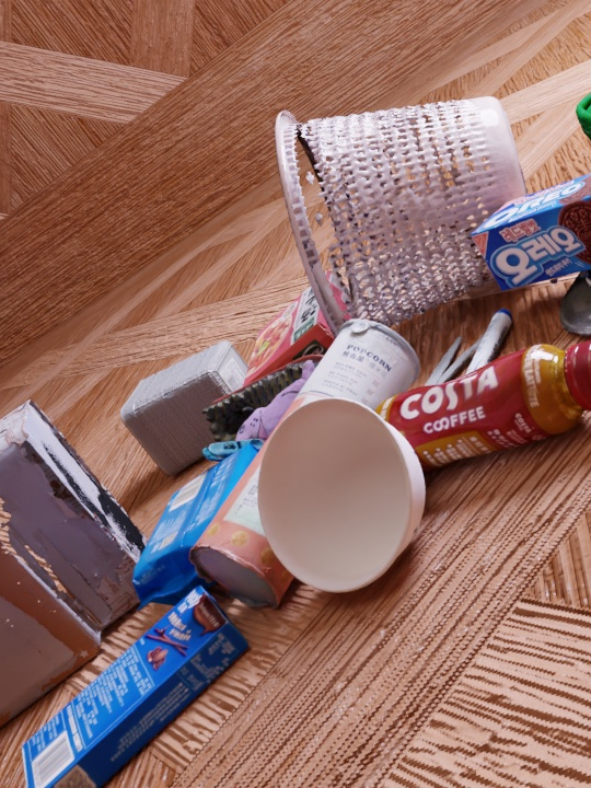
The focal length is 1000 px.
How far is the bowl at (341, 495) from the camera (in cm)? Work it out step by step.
Opposite edges: (341, 398), (341, 593)
True size across the line of sight ≈ 12.3 cm
Apparent size = 593 - 398 = 195 px
Depth = focal length · true size / apparent size = 1000 · 12.3 / 195 = 63.1 cm
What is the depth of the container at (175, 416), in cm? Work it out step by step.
Opposite edges: (138, 443), (242, 359)
True size across the line of sight ≈ 13.9 cm
Apparent size = √((242 - 138)² + (443 - 359)²) = 134 px
Depth = focal length · true size / apparent size = 1000 · 13.9 / 134 = 103.7 cm
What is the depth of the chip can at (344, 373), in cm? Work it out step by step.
Opposite edges: (399, 334), (224, 591)
True size across the line of sight ≈ 22.1 cm
Apparent size = √((399 - 224)² + (591 - 334)²) = 311 px
Depth = focal length · true size / apparent size = 1000 · 22.1 / 311 = 71.1 cm
